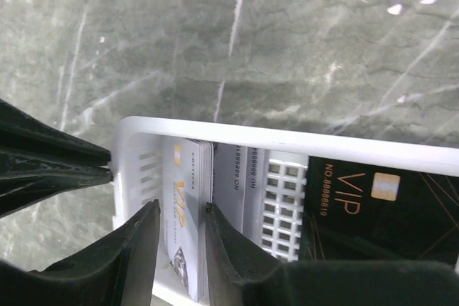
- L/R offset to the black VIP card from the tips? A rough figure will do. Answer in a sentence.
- Compared with the fingertips, the black VIP card sits off to the side by 9 centimetres to the right.
